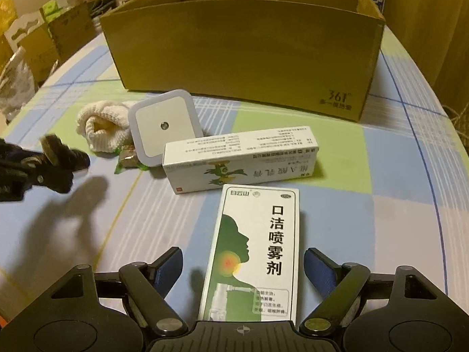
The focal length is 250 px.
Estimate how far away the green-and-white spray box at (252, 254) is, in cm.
13.6
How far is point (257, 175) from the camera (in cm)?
21.4
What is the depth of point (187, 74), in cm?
28.3
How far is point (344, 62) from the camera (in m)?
0.210
